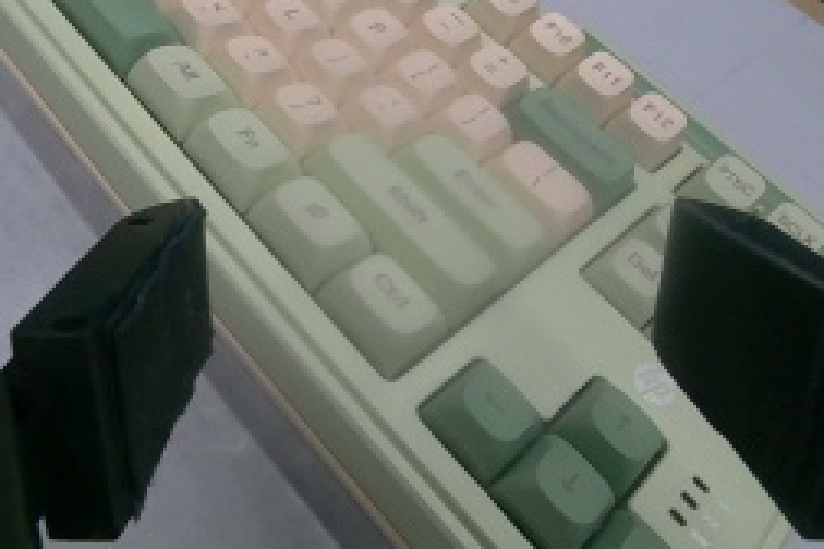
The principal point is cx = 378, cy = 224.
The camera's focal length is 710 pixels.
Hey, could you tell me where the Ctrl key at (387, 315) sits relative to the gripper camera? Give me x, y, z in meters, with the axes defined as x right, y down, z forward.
(0.002, 0.017, 0.138)
